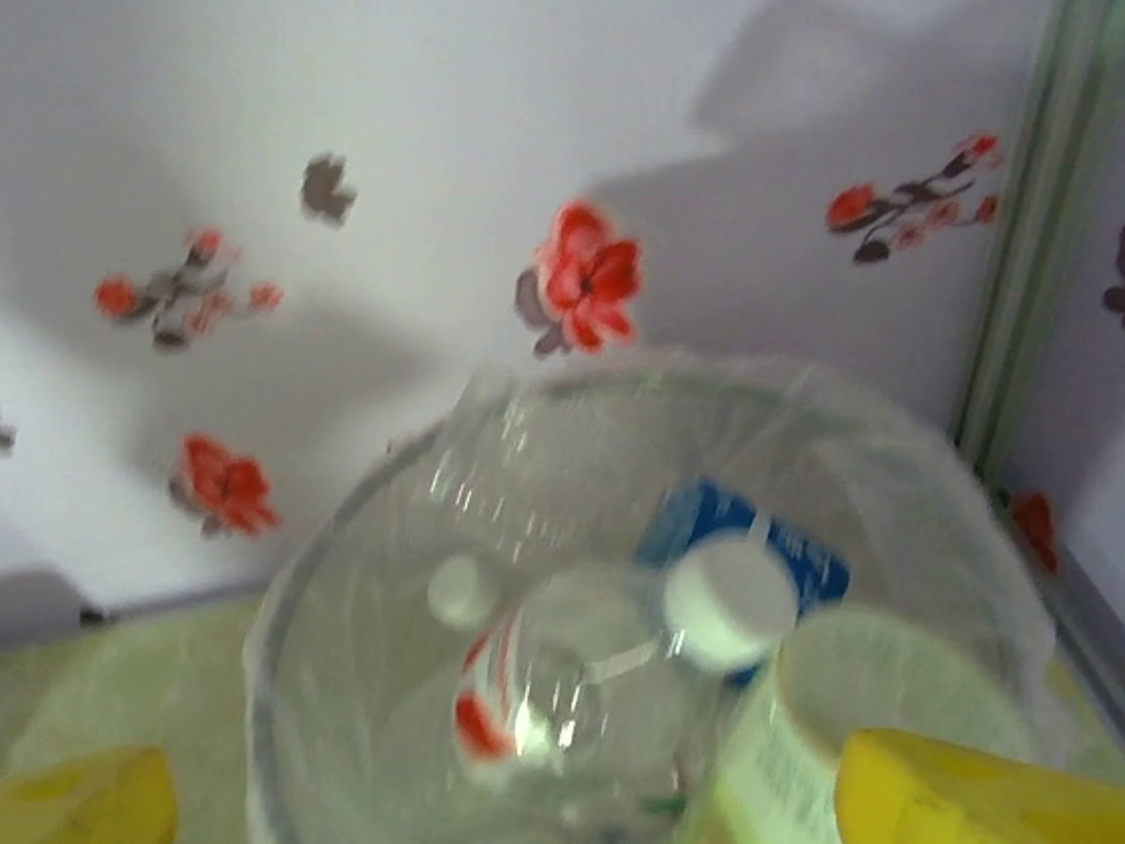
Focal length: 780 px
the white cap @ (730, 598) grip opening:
36 mm.
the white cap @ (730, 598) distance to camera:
197 mm.
